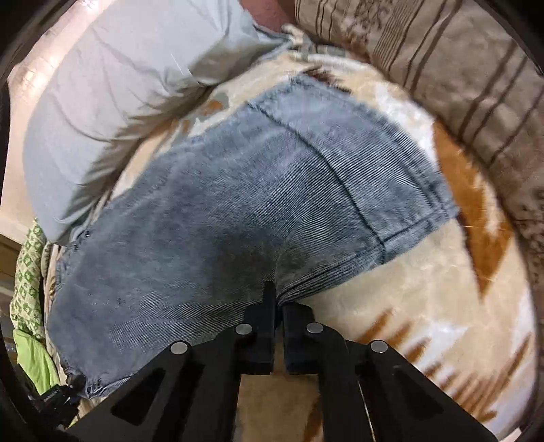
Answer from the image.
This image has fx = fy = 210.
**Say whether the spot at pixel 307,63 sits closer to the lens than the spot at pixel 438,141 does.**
no

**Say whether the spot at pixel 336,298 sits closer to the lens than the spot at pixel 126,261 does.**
yes

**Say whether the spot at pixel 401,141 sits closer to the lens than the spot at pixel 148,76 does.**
yes

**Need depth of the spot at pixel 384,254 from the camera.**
Maybe 9 centimeters.

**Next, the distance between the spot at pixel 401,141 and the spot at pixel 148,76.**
Around 34 centimeters, point to point.

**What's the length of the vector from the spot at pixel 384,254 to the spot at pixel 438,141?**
It comes to 12 centimeters.

